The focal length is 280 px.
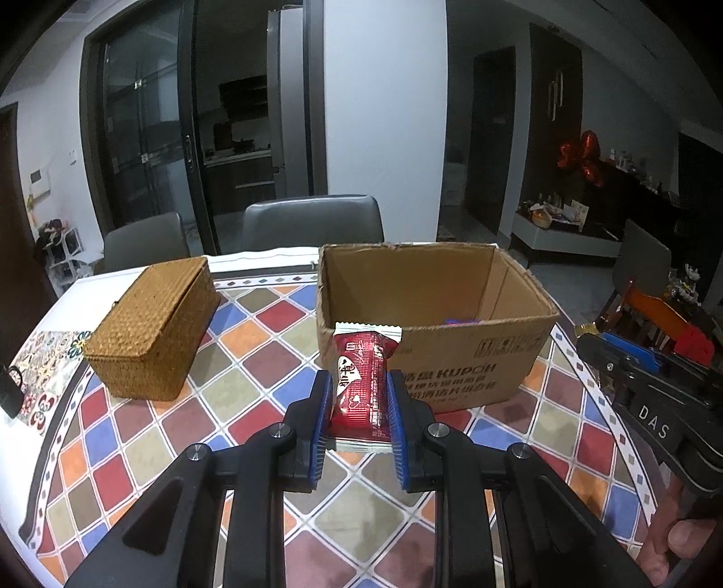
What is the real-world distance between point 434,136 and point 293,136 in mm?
733

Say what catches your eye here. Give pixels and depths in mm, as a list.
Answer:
- colourful checked cloth [253, 353]: 393 mm
- red snack packet [364, 385]: 111 mm
- open cardboard box [452, 358]: 239 mm
- closed woven basket [154, 330]: 292 mm

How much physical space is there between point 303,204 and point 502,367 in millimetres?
612

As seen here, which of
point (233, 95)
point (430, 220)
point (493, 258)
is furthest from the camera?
point (233, 95)

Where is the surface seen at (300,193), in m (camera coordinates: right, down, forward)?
(-0.325, -0.638, 1.442)

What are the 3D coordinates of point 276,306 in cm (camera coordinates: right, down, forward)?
(-14.7, -0.2, 48.6)

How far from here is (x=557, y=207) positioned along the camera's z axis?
1.935 meters

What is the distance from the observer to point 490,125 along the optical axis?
2.390 metres

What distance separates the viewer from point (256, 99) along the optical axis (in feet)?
8.231

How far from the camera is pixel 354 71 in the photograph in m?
0.939

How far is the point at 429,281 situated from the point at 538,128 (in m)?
2.487

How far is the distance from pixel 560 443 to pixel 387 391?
12.43 inches

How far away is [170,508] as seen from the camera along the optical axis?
43 millimetres

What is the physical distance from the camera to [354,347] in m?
0.123

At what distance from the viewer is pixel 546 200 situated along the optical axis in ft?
6.572

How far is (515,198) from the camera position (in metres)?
2.176

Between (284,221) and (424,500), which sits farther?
(284,221)

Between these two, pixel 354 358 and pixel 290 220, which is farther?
pixel 290 220
